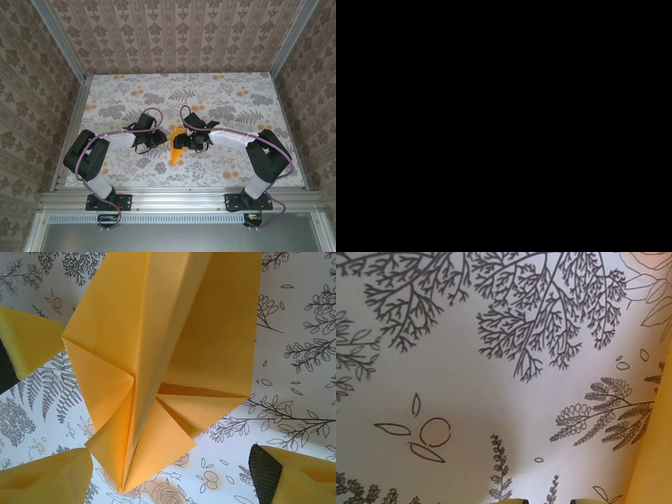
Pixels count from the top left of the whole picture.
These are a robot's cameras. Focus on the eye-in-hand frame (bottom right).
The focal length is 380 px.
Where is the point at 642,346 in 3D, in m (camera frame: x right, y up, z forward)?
(0.045, 0.010, 0.118)

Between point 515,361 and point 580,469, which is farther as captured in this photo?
point 580,469

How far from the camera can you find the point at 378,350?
0.077 m

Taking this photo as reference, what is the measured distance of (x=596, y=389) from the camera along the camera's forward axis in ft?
0.368

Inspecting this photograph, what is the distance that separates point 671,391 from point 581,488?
44mm

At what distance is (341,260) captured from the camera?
0.228ft

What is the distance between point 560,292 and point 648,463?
0.226ft

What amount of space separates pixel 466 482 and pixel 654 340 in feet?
0.246

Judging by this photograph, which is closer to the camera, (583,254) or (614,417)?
(583,254)

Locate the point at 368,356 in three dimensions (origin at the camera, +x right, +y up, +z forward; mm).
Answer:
(-26, 4, 76)

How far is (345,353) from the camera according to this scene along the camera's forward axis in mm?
74

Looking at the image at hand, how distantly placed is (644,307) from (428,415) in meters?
0.074

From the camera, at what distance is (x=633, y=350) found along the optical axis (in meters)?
0.116

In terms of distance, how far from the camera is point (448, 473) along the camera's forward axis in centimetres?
9.3

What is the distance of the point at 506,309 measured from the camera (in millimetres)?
89

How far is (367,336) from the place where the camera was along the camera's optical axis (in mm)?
75

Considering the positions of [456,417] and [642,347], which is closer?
[456,417]

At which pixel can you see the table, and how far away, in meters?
(377, 435), 0.081 meters
